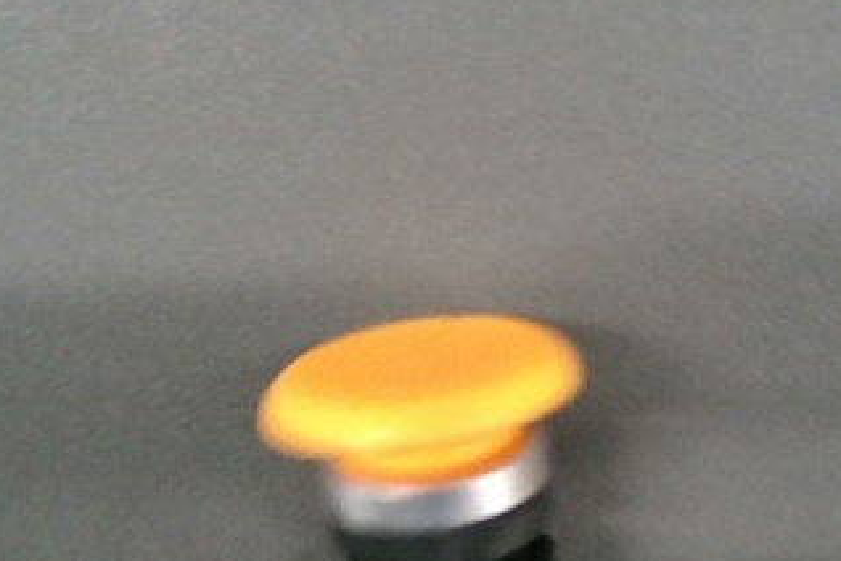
1. The yellow-capped button at (429, 398) width? Reply in plain English.
1.5 inches
